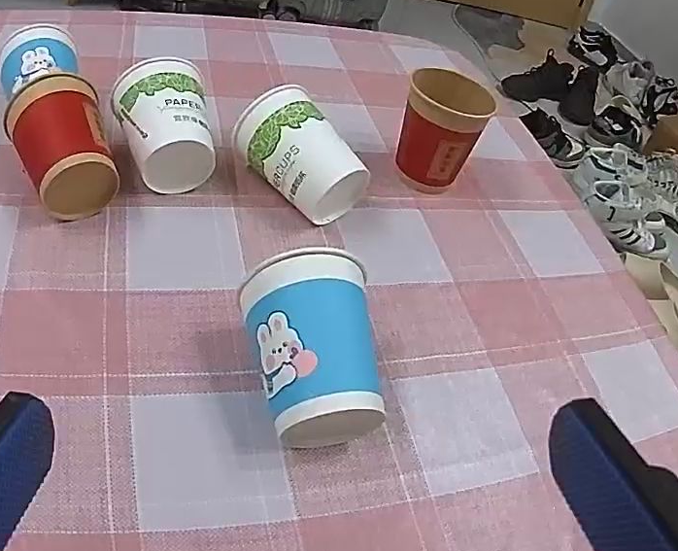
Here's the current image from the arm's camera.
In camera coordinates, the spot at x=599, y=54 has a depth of 2.21 metres.
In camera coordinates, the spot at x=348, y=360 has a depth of 0.28 metres.
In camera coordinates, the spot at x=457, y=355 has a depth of 0.38 metres.
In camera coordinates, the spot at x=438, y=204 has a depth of 0.49 metres.
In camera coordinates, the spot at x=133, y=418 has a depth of 0.29 metres.
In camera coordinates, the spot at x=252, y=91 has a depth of 0.54 metres.
